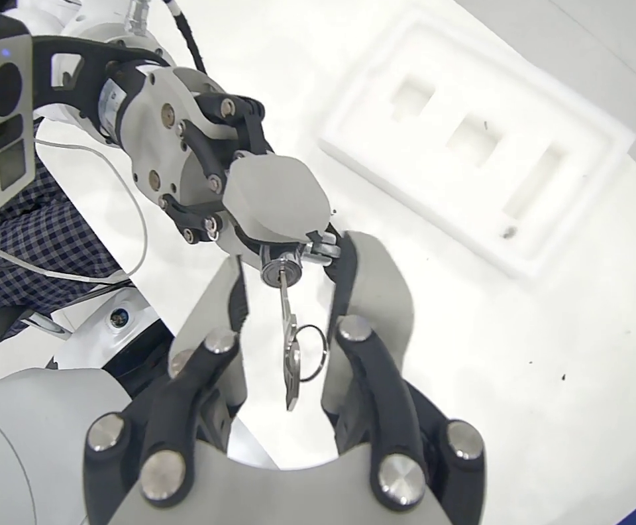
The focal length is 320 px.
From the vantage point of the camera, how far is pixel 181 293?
454 mm

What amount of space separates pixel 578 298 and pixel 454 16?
396 mm

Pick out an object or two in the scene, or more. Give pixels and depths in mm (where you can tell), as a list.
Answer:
- white foam tray [477, 146]: 388 mm
- key [287, 346]

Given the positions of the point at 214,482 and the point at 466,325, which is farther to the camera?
the point at 466,325

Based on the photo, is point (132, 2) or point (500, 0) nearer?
point (132, 2)

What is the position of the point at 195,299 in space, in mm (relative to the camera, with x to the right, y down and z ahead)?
(-181, 54, 451)

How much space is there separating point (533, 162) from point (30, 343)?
1688mm

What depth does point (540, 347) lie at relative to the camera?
15.74 inches

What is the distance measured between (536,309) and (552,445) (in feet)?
0.57

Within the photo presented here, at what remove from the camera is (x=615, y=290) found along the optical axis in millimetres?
389

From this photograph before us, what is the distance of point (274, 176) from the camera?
0.471 ft

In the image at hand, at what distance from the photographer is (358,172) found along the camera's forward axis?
0.42 metres

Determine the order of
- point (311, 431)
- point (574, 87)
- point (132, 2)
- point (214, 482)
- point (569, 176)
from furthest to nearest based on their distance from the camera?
point (574, 87) → point (311, 431) → point (569, 176) → point (132, 2) → point (214, 482)

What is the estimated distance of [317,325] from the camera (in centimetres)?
43.1

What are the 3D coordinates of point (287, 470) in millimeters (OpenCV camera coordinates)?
(-6, 40, 60)

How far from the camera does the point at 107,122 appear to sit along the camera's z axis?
176 millimetres

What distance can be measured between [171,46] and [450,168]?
453mm

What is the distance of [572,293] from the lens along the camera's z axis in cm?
39.5
